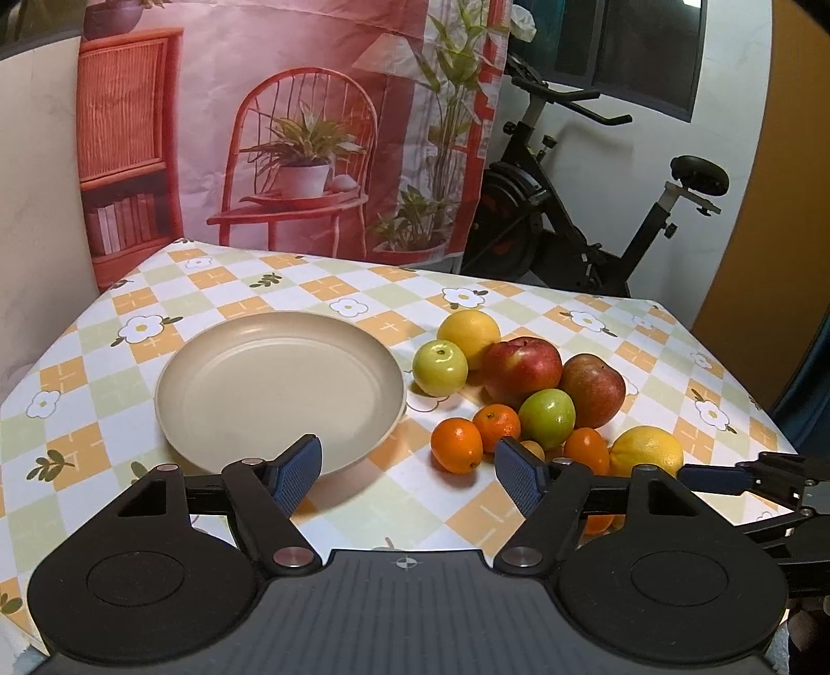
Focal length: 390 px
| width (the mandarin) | 0.04 m. |
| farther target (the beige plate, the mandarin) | The beige plate. |
